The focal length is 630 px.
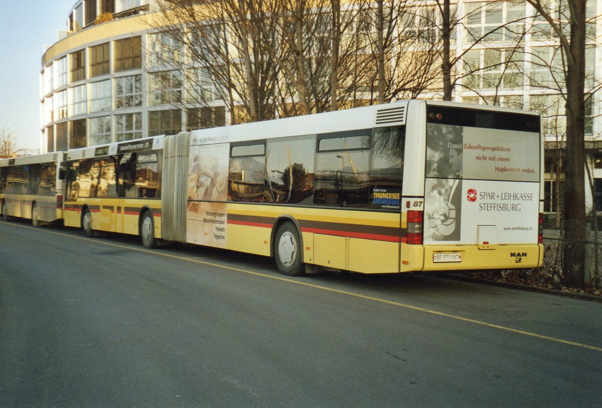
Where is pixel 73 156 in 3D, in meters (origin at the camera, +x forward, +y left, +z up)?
(22.44, 8.06, 1.69)

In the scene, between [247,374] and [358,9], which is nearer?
[247,374]

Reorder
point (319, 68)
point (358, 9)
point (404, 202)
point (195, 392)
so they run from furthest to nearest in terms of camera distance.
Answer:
point (319, 68), point (358, 9), point (404, 202), point (195, 392)

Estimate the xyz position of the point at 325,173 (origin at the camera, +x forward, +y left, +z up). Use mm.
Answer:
(10914, -419, 519)

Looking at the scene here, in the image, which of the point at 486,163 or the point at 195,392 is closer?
the point at 195,392

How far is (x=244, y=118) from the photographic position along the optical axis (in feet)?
82.3

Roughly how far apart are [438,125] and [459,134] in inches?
15.4

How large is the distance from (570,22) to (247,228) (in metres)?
7.12

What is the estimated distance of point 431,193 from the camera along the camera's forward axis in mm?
9180

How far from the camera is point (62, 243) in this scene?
60.4 ft

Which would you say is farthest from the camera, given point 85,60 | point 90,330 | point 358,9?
point 85,60

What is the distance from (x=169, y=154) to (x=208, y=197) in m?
2.47

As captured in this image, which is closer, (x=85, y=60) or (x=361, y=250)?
(x=361, y=250)

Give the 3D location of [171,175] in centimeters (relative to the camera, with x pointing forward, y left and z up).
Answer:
(1622, 331, 72)

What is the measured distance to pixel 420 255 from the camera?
901 centimetres

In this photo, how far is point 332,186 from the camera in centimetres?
1076

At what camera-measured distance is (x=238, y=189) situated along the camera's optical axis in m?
13.5

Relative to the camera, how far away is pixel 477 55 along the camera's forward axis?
39.2 meters

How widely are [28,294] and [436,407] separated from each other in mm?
7030

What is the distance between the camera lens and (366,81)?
68.6 feet

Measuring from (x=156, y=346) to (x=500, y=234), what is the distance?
225 inches

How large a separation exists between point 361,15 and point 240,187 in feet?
24.0

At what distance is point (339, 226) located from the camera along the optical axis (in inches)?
414
